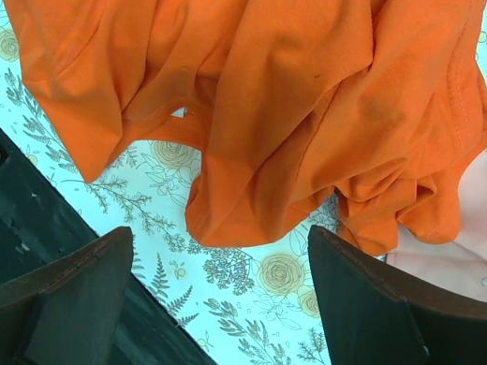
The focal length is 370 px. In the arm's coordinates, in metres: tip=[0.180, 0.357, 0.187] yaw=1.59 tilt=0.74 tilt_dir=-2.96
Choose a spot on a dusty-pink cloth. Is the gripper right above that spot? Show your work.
Dusty-pink cloth: at (478, 267)
Where the gripper would land: (247, 189)
Offset right in the image ≈ 0.166 m
Offset up in the image ≈ -0.054 m
Image right, in the arm's axes = (cos(yaw), sin(yaw)) = (cos(1.59), sin(1.59)) = (-0.019, 1.000)
Image up, in the arm's axes = (-sin(yaw), cos(yaw)) = (-1.000, -0.019)
Move = offset right · image right + offset up · image up = 0.166 · (-0.019, 1.000) + (-0.054) · (-1.000, -0.019) = (0.051, 0.167) m
Goal = tip + move = (0.180, 0.357) + (0.051, 0.167) = (0.231, 0.524) m
Distance to move = √(0.051² + 0.167²) = 0.175 m
Lined up (within 0.02 m)? 0.175 ≥ 0.02, so no
